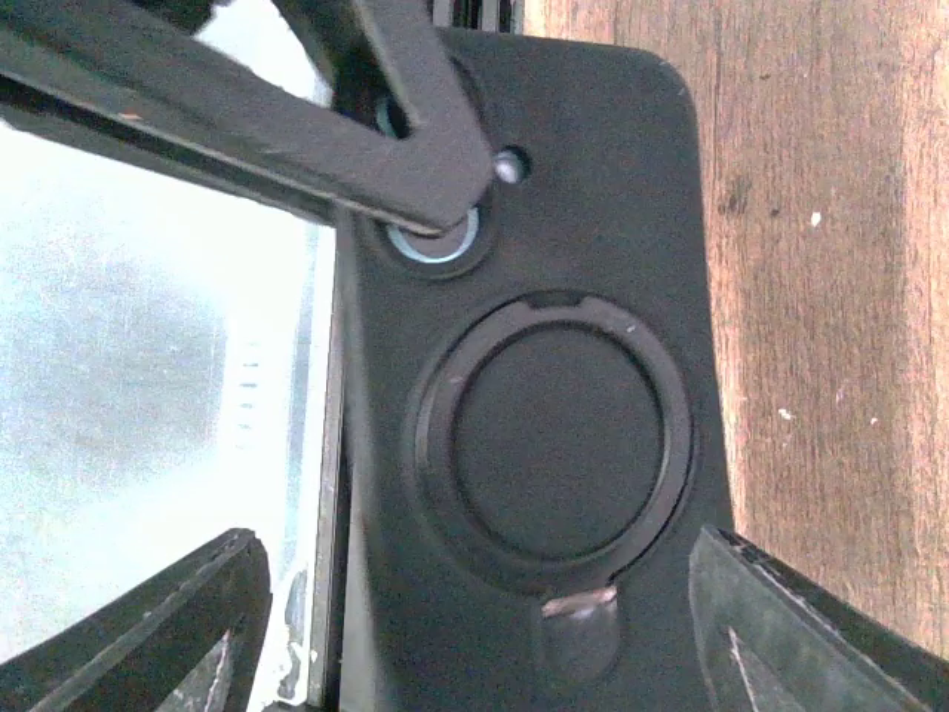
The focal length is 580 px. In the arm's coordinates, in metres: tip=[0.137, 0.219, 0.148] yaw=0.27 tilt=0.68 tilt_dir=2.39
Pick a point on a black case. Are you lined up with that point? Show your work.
Black case: at (536, 422)
Going straight down, the gripper lands at: (502, 553)
Error right in the picture ≈ 0.005 m
Error up in the picture ≈ 0.023 m
Picture right, in the arm's axes = (cos(yaw), sin(yaw)) = (cos(0.27), sin(0.27)) = (0.964, 0.267)
Picture up, in the arm's axes = (-sin(yaw), cos(yaw)) = (-0.267, 0.964)
Move = error right × picture right + error up × picture up = 0.005 × (0.964, 0.267) + 0.023 × (-0.267, 0.964) = (-0.001, 0.024) m
New position = tip + move = (0.137, 0.219) + (-0.001, 0.024) = (0.136, 0.243) m
Distance to move = √((-0.001)² + 0.024²) = 0.024 m
Lined up (within 0.02 m)? 0.024 ≥ 0.02, so no
